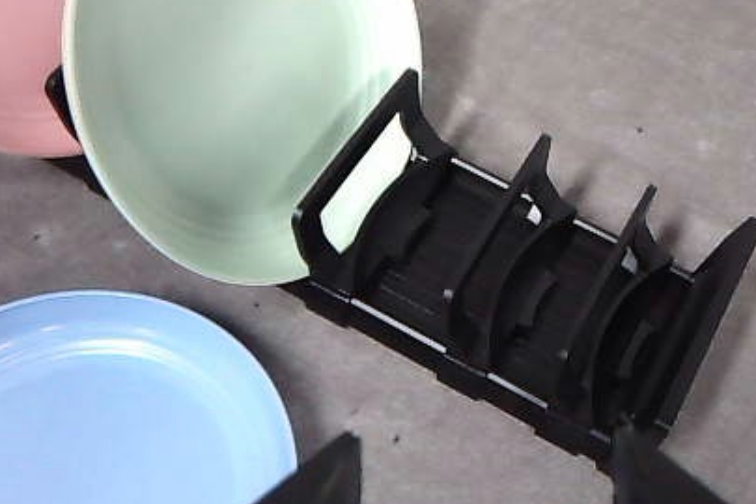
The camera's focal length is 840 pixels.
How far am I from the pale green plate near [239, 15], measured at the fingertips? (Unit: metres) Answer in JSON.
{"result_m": 0.329}
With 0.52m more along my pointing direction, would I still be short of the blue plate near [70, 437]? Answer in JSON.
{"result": false}
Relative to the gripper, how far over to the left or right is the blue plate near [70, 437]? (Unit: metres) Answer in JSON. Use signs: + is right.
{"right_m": -0.191}
